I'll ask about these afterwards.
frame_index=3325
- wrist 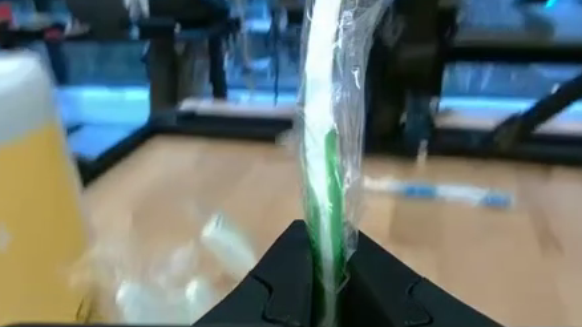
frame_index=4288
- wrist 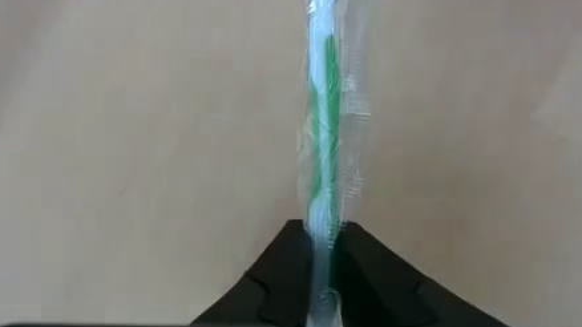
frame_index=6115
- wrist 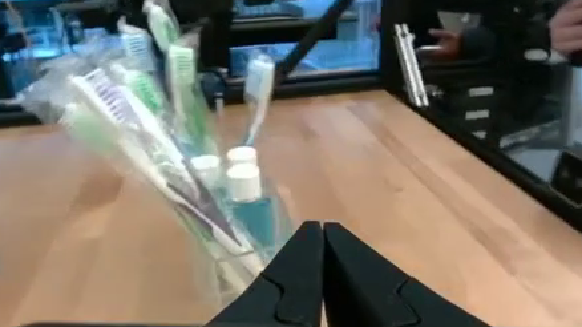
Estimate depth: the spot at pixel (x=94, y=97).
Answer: Approximately 0.222m.
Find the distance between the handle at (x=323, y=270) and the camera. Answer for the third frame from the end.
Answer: I'd say 0.092m.
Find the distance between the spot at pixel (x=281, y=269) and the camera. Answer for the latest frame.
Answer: 0.077m, roughly.
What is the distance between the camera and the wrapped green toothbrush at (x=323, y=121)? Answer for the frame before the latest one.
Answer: Looks like 0.126m.
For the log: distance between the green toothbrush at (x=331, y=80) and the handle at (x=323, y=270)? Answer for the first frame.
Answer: Around 0.041m.
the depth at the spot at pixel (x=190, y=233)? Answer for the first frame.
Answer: The spot at pixel (x=190, y=233) sits about 0.453m away.
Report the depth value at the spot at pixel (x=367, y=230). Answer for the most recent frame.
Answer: Somewhere near 0.399m.
